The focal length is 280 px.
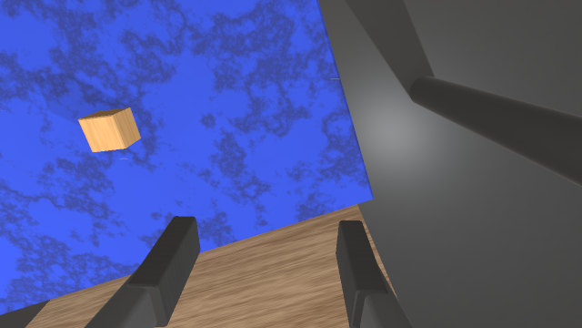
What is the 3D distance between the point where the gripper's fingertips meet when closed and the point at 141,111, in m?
0.191

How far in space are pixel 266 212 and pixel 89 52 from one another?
208 mm

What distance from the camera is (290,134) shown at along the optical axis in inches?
10.08

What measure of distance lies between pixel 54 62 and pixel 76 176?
0.105 meters

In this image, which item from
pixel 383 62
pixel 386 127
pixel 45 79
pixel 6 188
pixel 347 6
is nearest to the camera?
pixel 45 79

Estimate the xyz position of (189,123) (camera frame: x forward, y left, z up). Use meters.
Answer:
(0.250, 0.092, 0.037)

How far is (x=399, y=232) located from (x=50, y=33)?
1.157 m

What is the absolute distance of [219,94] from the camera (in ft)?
0.788

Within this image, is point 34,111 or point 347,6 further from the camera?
point 347,6

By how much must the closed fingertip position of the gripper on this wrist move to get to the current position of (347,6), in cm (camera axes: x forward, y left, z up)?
(66.3, -17.1, 47.9)

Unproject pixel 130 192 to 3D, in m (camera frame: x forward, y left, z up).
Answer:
(0.278, 0.162, -0.028)

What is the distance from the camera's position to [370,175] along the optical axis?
1.008 metres

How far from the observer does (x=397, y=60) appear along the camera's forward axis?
0.847 meters

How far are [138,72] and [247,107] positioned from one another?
3.74 inches

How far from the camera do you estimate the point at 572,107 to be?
91.5 cm

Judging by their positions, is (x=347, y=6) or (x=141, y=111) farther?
(x=347, y=6)

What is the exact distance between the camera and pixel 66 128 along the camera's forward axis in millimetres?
251

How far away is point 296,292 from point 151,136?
1.781 feet

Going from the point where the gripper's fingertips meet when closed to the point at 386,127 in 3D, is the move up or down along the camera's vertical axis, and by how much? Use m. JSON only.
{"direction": "up", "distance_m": 0.156}

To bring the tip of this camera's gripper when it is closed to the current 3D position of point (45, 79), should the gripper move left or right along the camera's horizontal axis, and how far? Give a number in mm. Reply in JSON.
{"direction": "left", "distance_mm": 197}

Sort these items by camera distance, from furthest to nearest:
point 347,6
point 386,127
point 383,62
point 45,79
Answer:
point 386,127
point 383,62
point 347,6
point 45,79

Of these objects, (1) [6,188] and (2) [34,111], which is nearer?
(2) [34,111]

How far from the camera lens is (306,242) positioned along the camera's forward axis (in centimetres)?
80.4

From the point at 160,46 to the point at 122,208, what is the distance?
6.68 inches

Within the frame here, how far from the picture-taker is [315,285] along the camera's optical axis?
2.163 ft

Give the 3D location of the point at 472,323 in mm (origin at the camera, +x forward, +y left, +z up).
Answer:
(1351, -886, -779)

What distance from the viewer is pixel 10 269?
1.043ft
